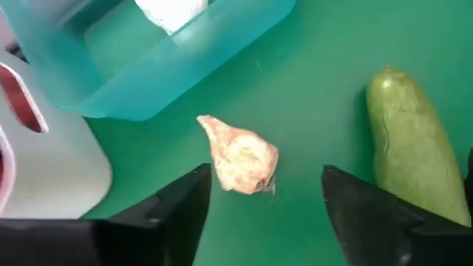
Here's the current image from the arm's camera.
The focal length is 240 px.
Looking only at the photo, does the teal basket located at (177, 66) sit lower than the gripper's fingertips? No.
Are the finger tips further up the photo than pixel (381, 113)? No.
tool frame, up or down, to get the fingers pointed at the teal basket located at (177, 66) Move up.
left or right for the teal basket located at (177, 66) Left.
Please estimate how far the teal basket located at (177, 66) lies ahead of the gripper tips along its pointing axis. Close to 6.3 centimetres.
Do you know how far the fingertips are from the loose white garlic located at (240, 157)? approx 3.2 centimetres
